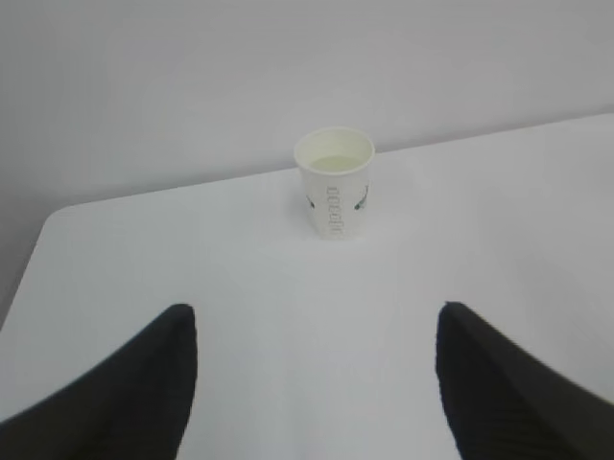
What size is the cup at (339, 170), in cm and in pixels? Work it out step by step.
Real size ~ 11.9 cm
Edge pixels: (327, 128), (356, 229)
Size in the image = sqrt((356 - 327)**2 + (229 - 128)**2) = 105 px
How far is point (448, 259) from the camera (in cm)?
52.5
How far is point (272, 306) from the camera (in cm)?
50.3
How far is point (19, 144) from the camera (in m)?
0.615
